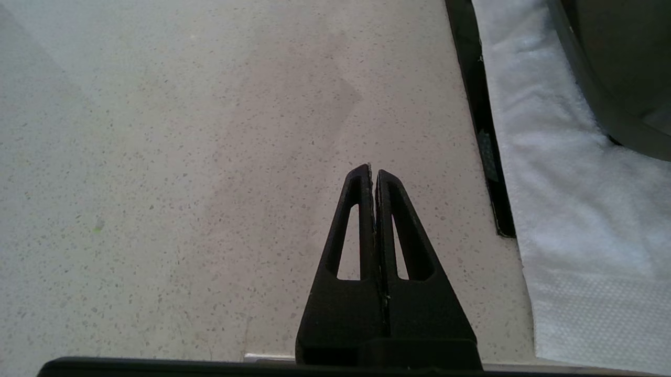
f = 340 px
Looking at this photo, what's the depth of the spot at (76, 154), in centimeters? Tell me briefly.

38.6cm, roughly.

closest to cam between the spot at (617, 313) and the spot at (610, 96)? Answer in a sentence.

The spot at (617, 313) is closer.

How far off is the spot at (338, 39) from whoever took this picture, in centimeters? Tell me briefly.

Looks like 48.0cm.

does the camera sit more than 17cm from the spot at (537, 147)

Yes.

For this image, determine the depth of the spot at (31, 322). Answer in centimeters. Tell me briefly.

Roughly 29.2cm.

